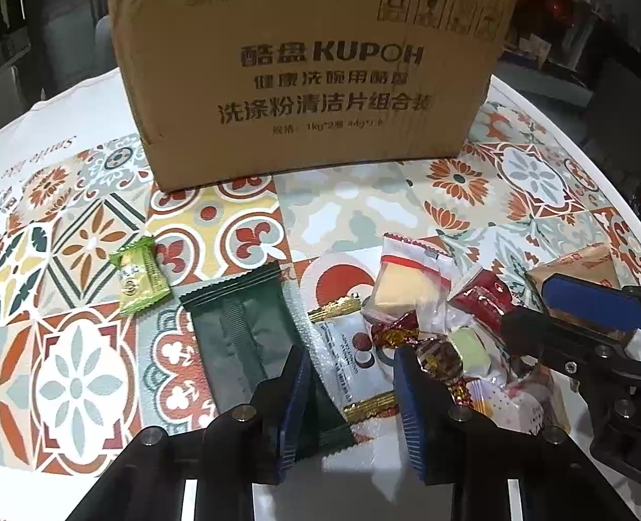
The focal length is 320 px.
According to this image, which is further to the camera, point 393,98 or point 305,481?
point 393,98

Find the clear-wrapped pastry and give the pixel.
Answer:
[349, 351]

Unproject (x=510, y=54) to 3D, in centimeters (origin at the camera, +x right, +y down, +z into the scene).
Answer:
(125.7, -145.5, 156.0)

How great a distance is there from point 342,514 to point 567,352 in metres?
0.11

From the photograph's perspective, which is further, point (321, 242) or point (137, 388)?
point (321, 242)

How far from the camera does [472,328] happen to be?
5.60 inches

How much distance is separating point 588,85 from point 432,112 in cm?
325.9

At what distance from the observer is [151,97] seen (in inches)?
5.45

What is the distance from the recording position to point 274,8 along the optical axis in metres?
0.12

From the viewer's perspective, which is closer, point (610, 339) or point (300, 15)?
point (610, 339)

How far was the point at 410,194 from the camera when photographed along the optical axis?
0.21 m

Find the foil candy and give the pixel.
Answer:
(432,360)

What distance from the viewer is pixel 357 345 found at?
5.53 inches

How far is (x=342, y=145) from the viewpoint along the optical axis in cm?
20.3

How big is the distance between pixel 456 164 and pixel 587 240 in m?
0.13

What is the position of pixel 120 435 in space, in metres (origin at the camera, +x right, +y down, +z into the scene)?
(-0.099, 0.082, 0.114)

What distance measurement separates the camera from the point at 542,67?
5.599 ft

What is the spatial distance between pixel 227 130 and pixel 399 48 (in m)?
0.11

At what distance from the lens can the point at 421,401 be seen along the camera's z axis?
0.262 ft
